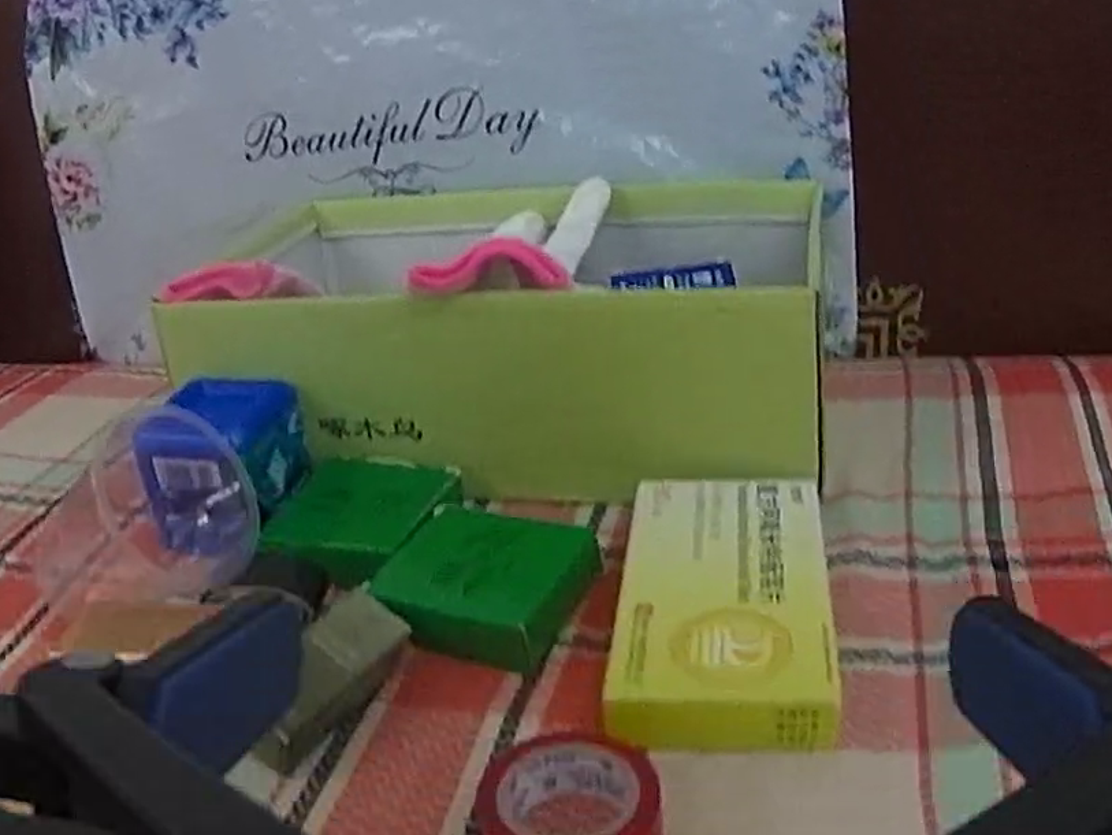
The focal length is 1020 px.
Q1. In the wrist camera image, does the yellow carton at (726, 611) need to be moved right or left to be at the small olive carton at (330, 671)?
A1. left

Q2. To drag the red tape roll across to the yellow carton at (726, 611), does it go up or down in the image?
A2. up

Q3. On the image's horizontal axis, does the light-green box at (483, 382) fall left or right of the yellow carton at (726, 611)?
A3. left

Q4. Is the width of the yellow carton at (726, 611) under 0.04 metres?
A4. no

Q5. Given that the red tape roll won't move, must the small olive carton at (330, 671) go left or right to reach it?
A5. right

